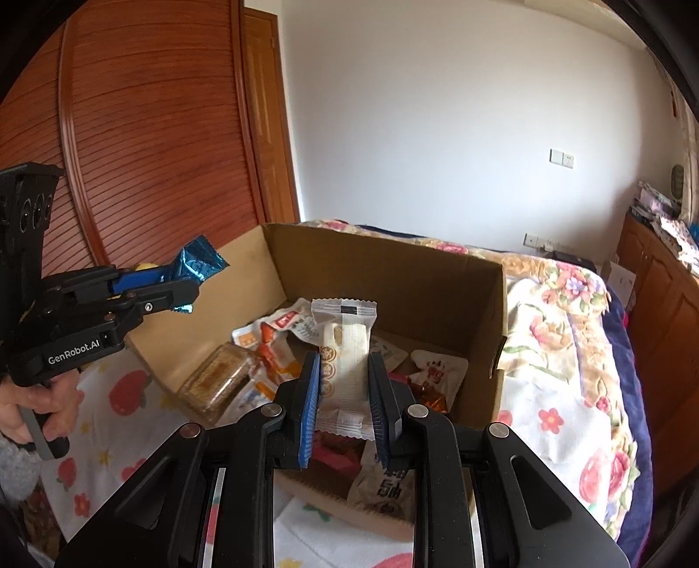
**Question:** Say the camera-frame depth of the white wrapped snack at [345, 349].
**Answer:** It's 12 cm away.

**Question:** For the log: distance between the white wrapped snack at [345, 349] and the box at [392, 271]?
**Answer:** It comes to 18 cm.

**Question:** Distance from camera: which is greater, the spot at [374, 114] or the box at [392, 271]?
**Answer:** My answer is the spot at [374, 114].

